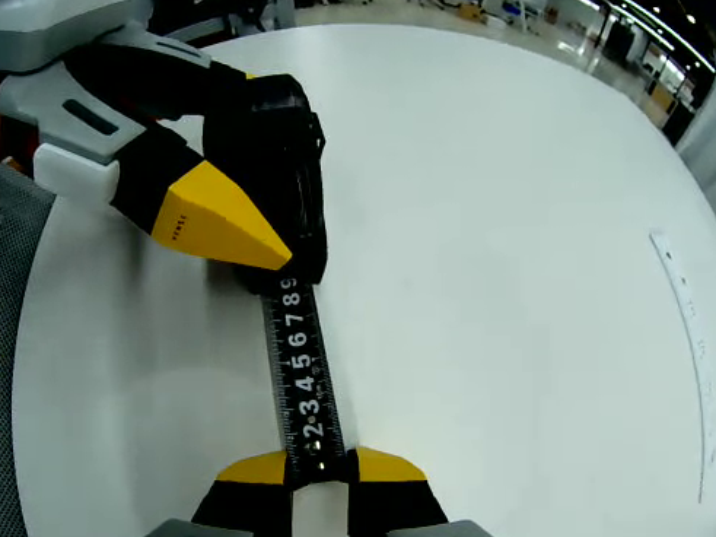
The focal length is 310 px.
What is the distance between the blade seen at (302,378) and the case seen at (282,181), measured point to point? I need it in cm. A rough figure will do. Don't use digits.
Eight centimetres
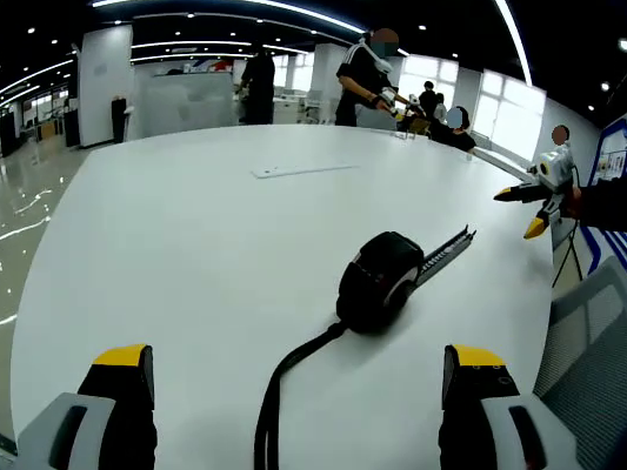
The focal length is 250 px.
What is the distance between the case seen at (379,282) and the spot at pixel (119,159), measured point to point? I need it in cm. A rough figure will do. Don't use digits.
Seventy-seven centimetres
